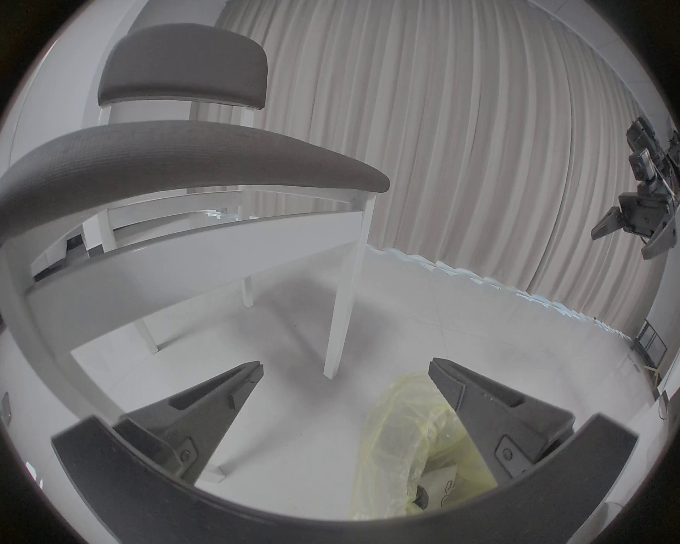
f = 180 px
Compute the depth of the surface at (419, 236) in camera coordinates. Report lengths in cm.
Somewhere near 119.9 centimeters.

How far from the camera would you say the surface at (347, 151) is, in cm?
112.1 centimeters from the camera.

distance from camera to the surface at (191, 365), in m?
I'd estimate 0.350 meters.

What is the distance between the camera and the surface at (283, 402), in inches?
13.4 inches.

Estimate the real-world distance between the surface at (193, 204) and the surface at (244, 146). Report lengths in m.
The distance is about 0.407 meters.

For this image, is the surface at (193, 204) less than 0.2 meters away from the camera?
nope

